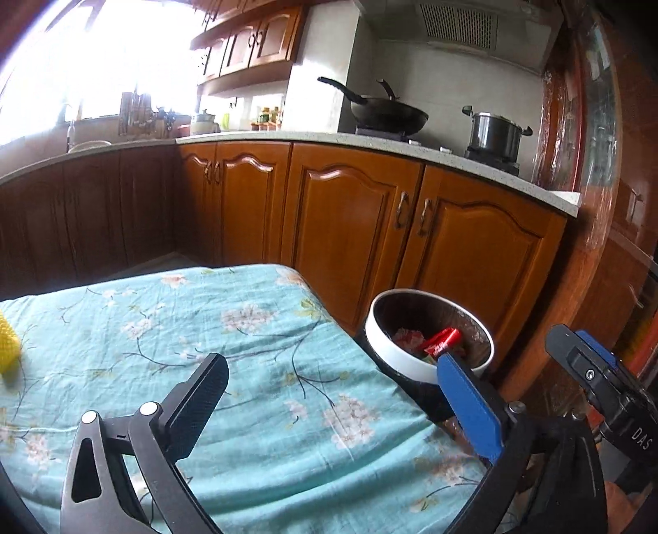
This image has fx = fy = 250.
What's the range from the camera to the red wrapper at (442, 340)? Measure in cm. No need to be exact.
37 centimetres
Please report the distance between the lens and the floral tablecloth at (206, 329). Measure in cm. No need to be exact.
31 centimetres
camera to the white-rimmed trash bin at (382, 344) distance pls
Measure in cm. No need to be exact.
31 centimetres
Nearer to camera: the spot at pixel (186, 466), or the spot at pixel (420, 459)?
The spot at pixel (186, 466)
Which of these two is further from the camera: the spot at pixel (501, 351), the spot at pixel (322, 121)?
The spot at pixel (322, 121)
